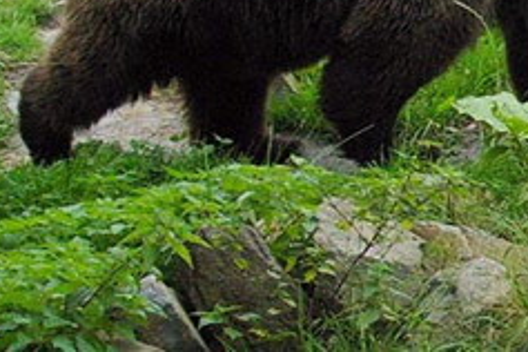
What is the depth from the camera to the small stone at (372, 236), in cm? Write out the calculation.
Edges: (315, 218), (421, 265)
Physical span across the line of sight ≈ 33.1 cm
Apparent span = √((421 − 315)² + (265 − 218)²) = 116 px
Focal length ≈ 3020 px
Distance = focal length × physical span ÷ apparent span = 3020 × 33.1 ÷ 116 = 861.7 cm
